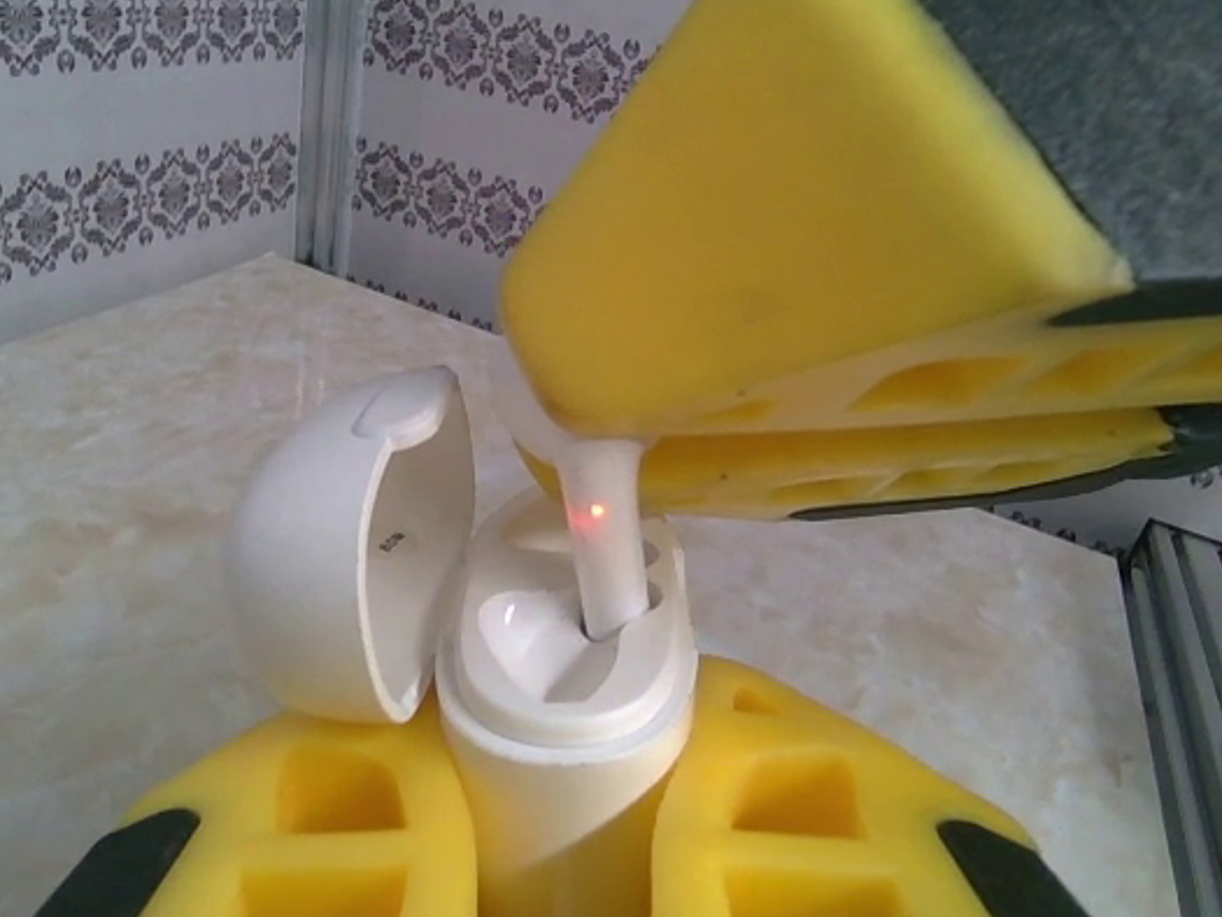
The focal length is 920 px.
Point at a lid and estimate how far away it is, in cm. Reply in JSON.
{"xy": [352, 524], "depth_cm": 7.4}
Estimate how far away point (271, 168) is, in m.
0.805
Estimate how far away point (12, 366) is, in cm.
57.9
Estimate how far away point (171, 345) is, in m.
0.641
